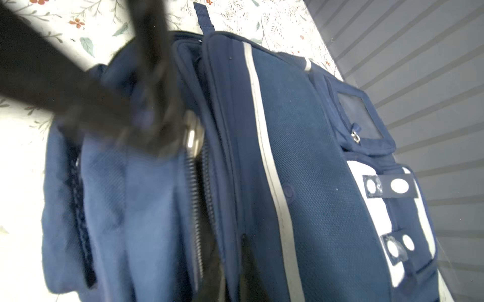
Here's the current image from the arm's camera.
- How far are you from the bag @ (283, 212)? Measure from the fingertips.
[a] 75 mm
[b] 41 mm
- [b]
